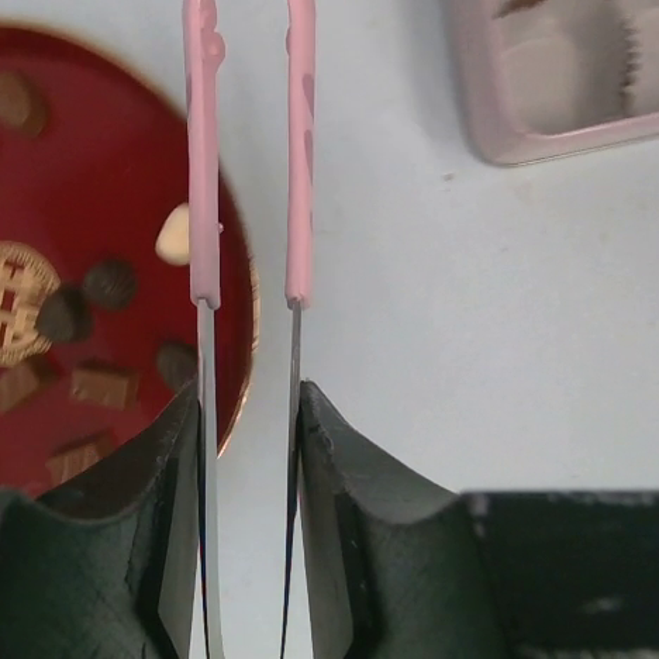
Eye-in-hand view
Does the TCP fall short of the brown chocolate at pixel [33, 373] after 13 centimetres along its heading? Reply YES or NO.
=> NO
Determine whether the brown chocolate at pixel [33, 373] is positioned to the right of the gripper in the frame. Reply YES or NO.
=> NO
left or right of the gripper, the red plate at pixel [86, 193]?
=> left
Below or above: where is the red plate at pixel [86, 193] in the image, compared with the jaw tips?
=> above
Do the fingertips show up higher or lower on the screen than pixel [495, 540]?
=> higher
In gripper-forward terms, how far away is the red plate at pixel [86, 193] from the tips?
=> around 0.170 metres
